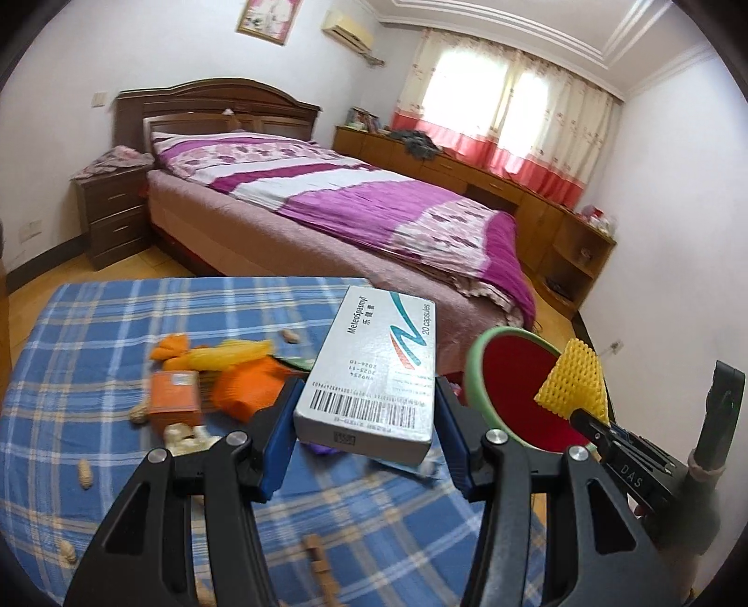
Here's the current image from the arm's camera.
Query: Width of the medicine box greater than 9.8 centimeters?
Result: No.
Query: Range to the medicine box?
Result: 11.1 centimeters.
